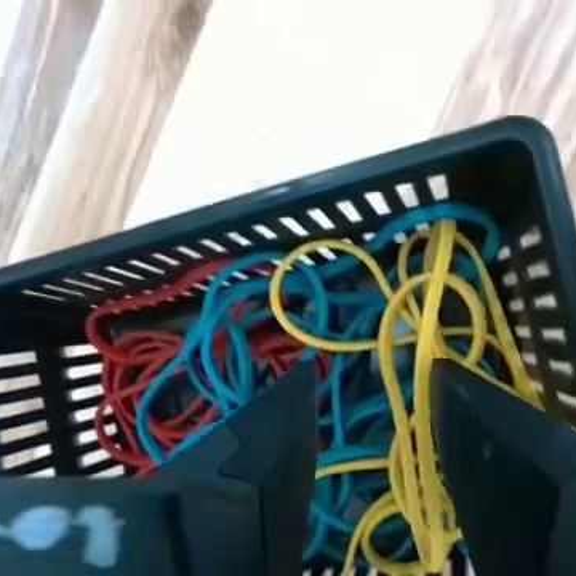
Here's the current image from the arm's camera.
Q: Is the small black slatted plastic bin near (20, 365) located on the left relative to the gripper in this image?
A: yes
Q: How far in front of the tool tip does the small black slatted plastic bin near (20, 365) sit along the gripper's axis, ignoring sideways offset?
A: Something like 3.5 centimetres.
